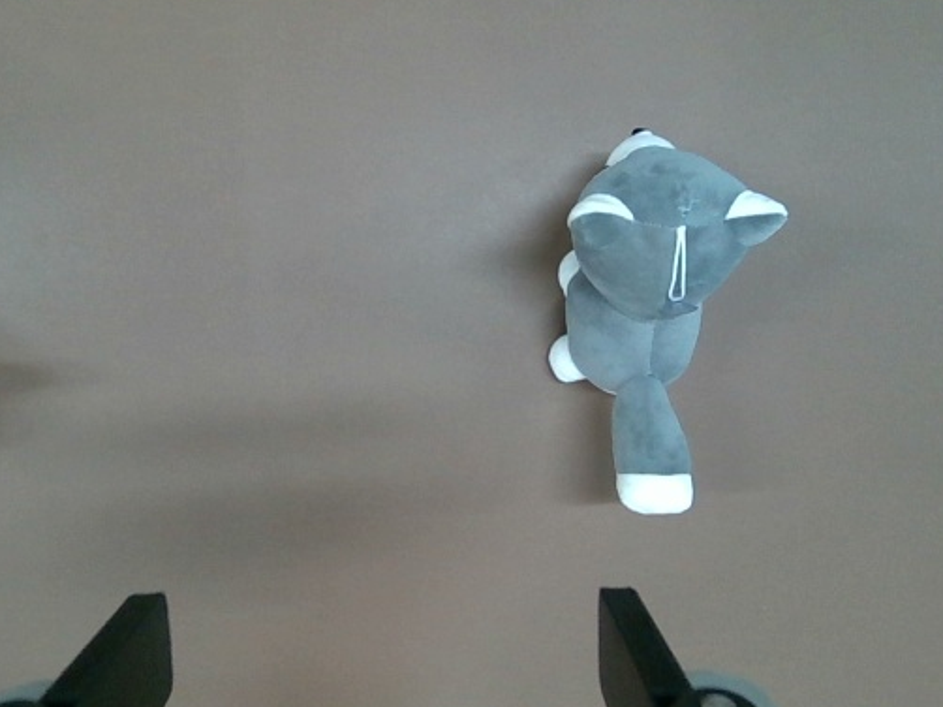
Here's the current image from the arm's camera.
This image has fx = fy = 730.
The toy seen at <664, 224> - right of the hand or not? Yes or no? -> yes
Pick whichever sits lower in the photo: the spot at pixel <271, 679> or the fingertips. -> the spot at pixel <271, 679>
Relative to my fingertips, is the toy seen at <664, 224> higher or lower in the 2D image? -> higher
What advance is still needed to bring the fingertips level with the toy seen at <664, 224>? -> 307 millimeters
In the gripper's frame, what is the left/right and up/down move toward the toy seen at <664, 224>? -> 160 millimeters to the right and 95 millimeters up
